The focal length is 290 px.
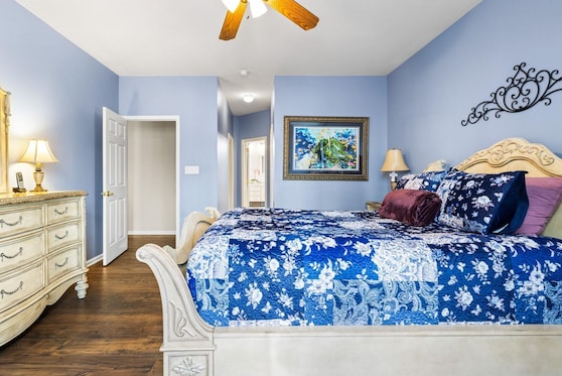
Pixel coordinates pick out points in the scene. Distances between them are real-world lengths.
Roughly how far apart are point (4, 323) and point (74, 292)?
1041 mm

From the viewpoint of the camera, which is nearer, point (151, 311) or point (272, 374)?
point (272, 374)

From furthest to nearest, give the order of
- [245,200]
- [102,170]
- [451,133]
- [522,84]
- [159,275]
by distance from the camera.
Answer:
1. [245,200]
2. [102,170]
3. [451,133]
4. [522,84]
5. [159,275]

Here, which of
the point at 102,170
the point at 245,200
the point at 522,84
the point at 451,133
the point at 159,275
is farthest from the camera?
the point at 245,200

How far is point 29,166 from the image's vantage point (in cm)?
255

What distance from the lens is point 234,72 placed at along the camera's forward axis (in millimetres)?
4069

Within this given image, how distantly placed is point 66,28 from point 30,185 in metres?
1.60

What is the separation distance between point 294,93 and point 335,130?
0.82 metres

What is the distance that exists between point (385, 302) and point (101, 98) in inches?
160

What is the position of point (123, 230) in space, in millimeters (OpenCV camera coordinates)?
(-2251, 600, 4080)

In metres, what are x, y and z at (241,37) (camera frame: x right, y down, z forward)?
(-0.43, -1.59, 3.07)

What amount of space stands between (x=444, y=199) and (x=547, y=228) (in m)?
0.54

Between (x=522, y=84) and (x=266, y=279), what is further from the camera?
(x=522, y=84)

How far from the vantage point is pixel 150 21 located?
270 centimetres

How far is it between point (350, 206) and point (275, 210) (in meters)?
1.93

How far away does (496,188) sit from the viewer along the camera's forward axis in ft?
5.81

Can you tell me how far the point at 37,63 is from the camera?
8.60ft

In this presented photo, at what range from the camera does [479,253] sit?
1459 millimetres

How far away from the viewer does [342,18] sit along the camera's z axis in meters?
2.75

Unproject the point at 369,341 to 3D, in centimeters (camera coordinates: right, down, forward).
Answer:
(41, 72, 142)

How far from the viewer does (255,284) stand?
4.53ft

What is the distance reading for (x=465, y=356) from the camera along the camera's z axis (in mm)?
1456

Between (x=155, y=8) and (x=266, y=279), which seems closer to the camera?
(x=266, y=279)
